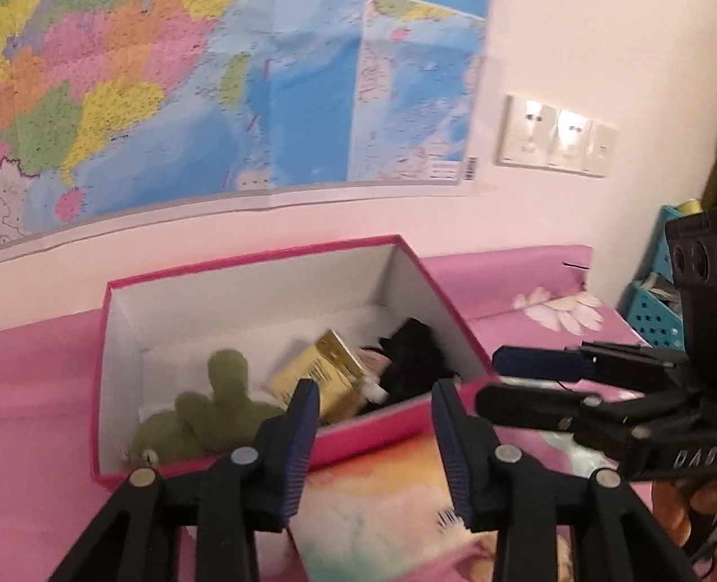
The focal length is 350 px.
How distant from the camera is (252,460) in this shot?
73 millimetres

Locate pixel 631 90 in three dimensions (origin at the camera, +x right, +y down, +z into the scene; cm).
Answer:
(42.0, -32.1, 34.8)

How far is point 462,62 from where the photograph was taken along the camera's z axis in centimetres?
28.0

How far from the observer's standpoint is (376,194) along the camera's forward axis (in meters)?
0.345

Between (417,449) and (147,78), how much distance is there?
1.148 feet

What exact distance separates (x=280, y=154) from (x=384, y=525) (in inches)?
11.63

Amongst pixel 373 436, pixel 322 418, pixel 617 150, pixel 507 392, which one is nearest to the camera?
pixel 507 392

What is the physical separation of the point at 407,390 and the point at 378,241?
14.7 cm

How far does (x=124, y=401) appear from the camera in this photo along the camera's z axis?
223 mm

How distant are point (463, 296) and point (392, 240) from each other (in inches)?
5.84

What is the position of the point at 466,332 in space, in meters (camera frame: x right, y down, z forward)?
(0.083, 0.032, 0.260)

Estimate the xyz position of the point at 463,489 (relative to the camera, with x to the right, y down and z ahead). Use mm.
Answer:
(25, 48, 71)

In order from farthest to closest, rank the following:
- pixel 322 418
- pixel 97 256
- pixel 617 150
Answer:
pixel 617 150 > pixel 97 256 > pixel 322 418

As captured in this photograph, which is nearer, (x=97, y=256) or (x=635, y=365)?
(x=635, y=365)

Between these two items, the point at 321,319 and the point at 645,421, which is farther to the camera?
the point at 321,319

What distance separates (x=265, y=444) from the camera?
0.081 metres

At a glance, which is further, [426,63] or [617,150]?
[617,150]

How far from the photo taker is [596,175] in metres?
0.433

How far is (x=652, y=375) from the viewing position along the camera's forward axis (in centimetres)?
13.1

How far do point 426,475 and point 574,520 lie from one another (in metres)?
0.162

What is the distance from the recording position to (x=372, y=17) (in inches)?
9.11

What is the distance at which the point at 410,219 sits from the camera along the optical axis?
37.9 centimetres

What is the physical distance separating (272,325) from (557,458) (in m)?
0.314
